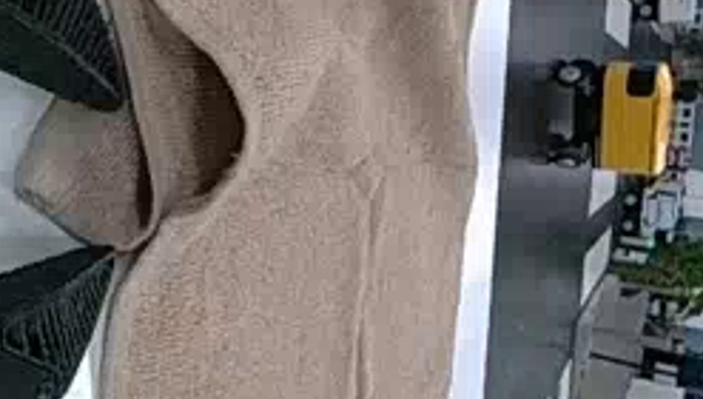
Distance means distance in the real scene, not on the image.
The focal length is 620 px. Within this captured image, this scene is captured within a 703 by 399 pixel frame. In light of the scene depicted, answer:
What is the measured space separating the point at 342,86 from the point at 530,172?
13.526ft

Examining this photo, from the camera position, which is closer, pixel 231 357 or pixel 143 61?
pixel 143 61

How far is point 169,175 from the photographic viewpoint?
0.22 meters

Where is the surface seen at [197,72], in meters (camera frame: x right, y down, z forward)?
(-0.055, -0.046, 0.218)

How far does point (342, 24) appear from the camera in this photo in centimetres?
27.9

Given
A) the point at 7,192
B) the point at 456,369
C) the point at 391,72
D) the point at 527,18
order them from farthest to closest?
1. the point at 527,18
2. the point at 456,369
3. the point at 391,72
4. the point at 7,192

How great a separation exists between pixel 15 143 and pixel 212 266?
87 mm

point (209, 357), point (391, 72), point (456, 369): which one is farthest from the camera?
point (456, 369)

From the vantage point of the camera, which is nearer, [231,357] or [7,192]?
[7,192]

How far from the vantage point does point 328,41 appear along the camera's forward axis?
26.4 centimetres

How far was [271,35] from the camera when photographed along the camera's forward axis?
0.23m

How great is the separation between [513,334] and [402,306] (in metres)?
4.16

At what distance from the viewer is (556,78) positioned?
4.54 meters

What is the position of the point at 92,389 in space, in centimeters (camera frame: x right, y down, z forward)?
(-8.9, 6.5, 21.0)

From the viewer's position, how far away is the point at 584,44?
215.56 inches

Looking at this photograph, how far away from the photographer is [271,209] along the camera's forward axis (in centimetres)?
27.0

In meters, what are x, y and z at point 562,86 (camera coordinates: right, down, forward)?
(1.523, -0.821, 4.492)

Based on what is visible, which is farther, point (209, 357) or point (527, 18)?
point (527, 18)

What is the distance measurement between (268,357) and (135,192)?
10.8 cm

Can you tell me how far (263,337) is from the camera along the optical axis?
275 millimetres

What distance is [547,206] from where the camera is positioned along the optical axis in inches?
189.15

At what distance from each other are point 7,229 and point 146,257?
0.04 meters

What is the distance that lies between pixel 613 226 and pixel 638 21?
9.084ft
